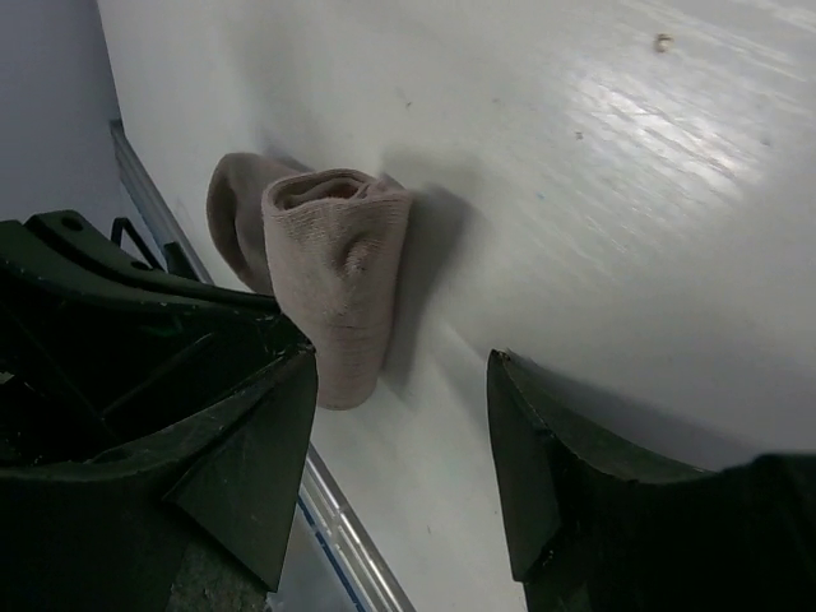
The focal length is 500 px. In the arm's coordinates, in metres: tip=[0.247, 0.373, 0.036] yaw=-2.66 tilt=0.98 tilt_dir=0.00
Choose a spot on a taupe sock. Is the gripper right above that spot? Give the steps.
Taupe sock: at (335, 223)
Spot straight below the gripper: (459, 340)
Gap right in the image ≈ -0.018 m
Gap up in the image ≈ 0.041 m
Image right, in the arm's axes = (cos(yaw), sin(yaw)) = (cos(-2.66), sin(-2.66)) = (-0.886, -0.463)
Image up, in the arm's axes = (-sin(yaw), cos(yaw)) = (0.463, -0.886)
Move = gap right · image right + gap up · image up = -0.018 · (-0.886, -0.463) + 0.041 · (0.463, -0.886) = (0.035, -0.028) m
Goal = tip + move = (0.247, 0.373) + (0.035, -0.028) = (0.282, 0.345) m
Distance to move = √(0.035² + (-0.028)²) = 0.045 m
Lined up (within 0.02 m)? 0.045 ≥ 0.02, so no
